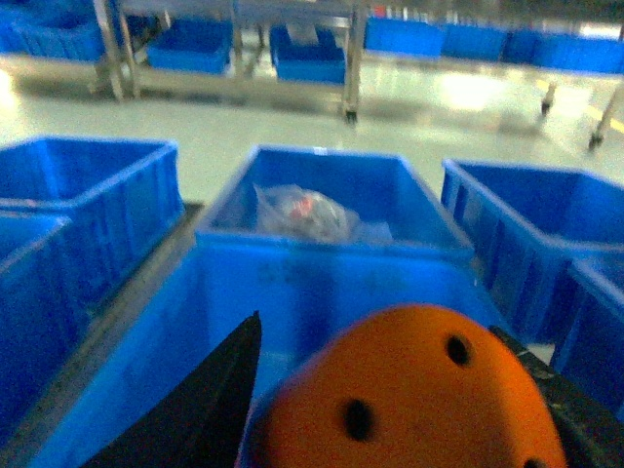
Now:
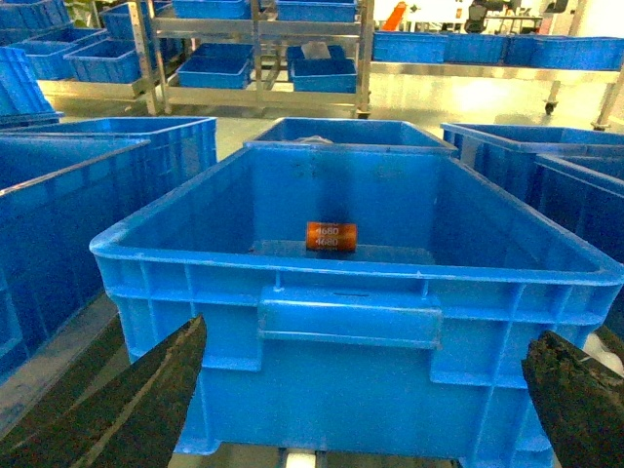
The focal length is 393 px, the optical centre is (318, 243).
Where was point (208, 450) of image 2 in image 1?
out of view
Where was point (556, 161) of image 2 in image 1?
[599, 282]
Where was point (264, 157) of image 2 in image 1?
[222, 258]
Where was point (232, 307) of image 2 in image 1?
out of view
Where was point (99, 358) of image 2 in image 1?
out of view
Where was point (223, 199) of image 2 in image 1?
[152, 369]
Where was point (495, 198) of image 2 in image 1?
hidden
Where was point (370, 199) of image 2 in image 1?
[360, 312]
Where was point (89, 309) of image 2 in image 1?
out of view
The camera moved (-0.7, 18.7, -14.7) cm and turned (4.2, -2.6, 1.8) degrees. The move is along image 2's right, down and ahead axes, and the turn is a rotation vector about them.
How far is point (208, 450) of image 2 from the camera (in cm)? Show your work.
In image 1: out of view, so can't triangulate
Estimated depth ≈ 27.7 cm
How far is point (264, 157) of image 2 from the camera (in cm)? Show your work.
In image 1: (222, 258)
Lens distortion: small
Without the rotation = (222, 258) rotated by (-4.2, 2.6, -1.8) degrees = (241, 289)
Parallax in y = 289 - 157 = 132 px
Pixels from centre = 289 - 243 = 46 px
Depth = (focal length * move down - pixels from centre * move ahead) / parallax = (393 * 18.7 - 46 * (-14.7)) / 132 = (7349.1 - (-676.2)) / 132 = 8025.3 / 132 = 60.8 cm
